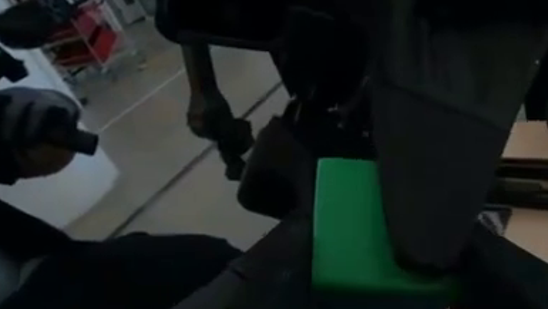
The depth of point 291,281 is 7.5 cm.
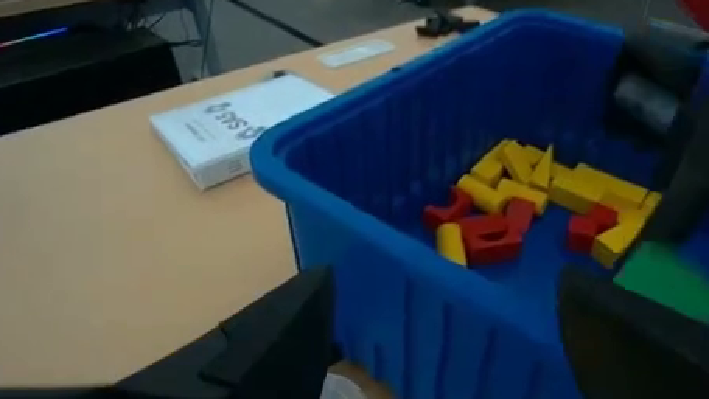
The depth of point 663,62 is 20.9 cm.
